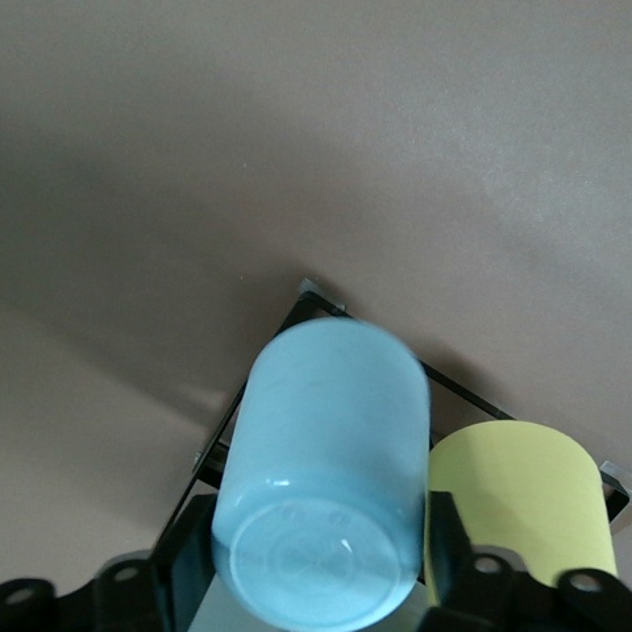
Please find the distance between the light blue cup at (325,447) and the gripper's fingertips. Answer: 1.5 inches
